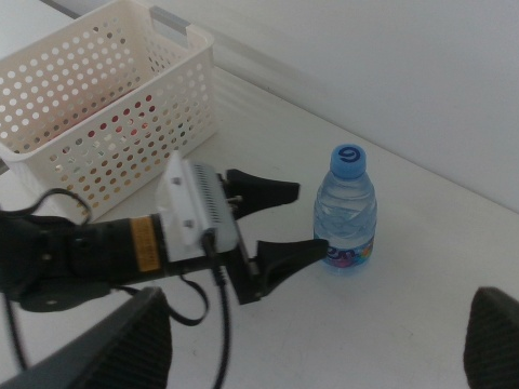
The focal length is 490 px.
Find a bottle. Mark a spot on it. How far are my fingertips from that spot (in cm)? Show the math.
Where the fingertips would meet: pixel (319, 323), depth ≈ 11.9 cm
Bottle: pixel (346, 211), depth ≈ 45.8 cm
Ahead = object depth - fingertip depth = 45.8 - 11.9 = 33.9 cm
Right of the fingertips ≈ 4.5 cm
Down from the fingertips ≈ -1.5 cm
Total distance = √(ahead² + right² + down²) = √(33.9² + 4.5² + (-1.5)²) = 34.2 cm
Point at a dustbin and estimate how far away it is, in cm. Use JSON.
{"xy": [87, 97], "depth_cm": 68.1}
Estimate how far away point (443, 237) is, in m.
0.595
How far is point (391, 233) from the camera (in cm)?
60.2
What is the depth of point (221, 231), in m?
0.358
